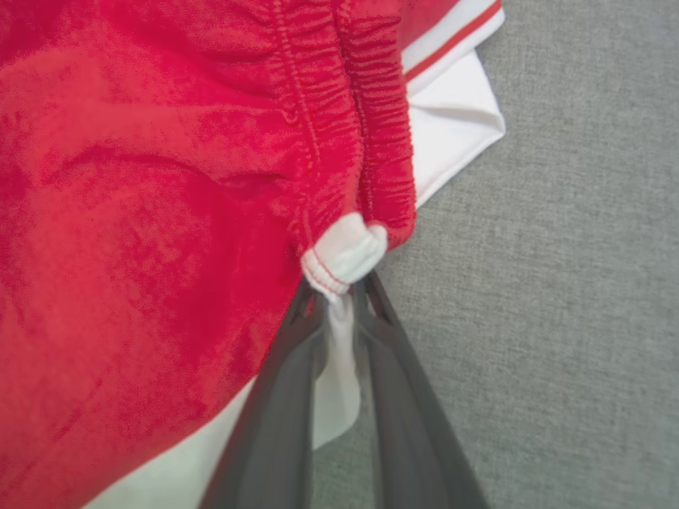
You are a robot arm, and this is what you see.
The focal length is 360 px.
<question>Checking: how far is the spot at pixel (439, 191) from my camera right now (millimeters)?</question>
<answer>Around 124mm.</answer>
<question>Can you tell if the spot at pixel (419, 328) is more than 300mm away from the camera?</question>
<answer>No.</answer>
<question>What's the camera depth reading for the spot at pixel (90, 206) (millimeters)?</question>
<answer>Around 110mm.</answer>
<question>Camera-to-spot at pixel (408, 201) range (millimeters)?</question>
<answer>Around 113mm.</answer>
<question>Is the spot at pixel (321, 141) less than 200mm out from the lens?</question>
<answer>Yes.</answer>
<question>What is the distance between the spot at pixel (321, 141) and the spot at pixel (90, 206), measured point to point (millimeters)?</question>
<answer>Around 75mm.</answer>
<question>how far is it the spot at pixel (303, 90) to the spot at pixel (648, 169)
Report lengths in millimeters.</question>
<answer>Around 122mm.</answer>
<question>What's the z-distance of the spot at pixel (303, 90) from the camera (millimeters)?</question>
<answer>Around 106mm.</answer>
